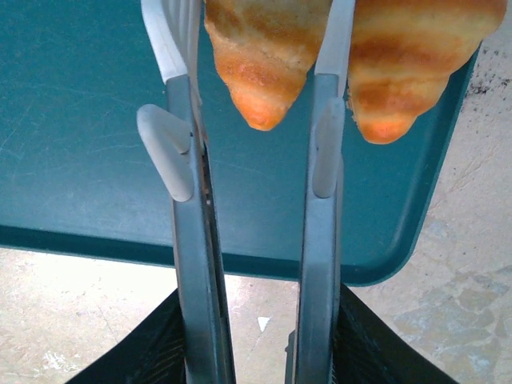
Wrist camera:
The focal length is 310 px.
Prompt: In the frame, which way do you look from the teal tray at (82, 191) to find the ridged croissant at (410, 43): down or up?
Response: up

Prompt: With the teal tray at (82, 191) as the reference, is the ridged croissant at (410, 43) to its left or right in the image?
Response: right

